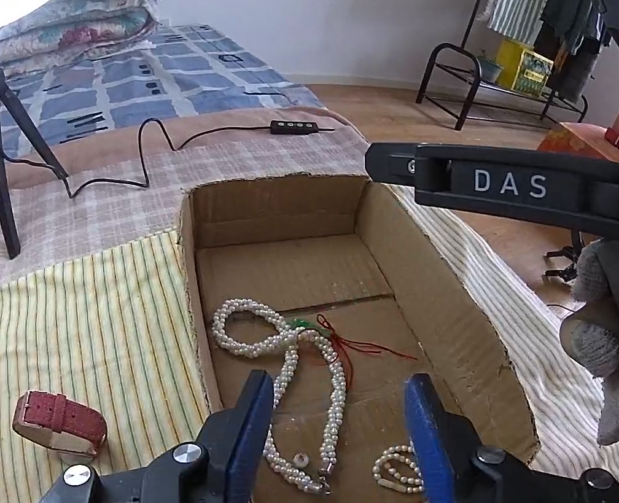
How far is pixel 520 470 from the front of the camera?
0.197 feet

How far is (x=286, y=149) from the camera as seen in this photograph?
482 mm

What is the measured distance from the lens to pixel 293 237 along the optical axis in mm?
338

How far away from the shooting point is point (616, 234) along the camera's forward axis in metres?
0.069

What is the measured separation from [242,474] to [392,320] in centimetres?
23.2

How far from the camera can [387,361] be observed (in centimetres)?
26.1

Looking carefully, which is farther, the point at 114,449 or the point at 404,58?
the point at 404,58

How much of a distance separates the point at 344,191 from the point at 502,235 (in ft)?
2.946

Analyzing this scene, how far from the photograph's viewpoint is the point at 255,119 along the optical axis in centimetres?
54.5

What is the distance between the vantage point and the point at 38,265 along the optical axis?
27.6 cm

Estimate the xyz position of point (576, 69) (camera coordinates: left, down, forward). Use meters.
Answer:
(-1.593, -1.177, 1.699)

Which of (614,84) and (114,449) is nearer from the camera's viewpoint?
(114,449)

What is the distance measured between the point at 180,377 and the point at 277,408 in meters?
0.068

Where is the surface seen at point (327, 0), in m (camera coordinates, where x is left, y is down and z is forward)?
(-0.058, -1.162, 1.471)

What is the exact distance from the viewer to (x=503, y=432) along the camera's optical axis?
7.64 inches

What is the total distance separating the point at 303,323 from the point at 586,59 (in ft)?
8.130

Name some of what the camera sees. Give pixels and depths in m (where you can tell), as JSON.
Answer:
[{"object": "loose pearl", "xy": [300, 459], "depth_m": 0.194}, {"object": "open cardboard box", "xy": [465, 316], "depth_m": 0.240}, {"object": "long pearl necklace", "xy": [287, 378]}, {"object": "red watch", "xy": [56, 424], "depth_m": 0.145}, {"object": "small pearl bracelet", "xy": [397, 467]}]

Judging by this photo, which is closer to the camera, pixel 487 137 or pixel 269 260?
pixel 269 260
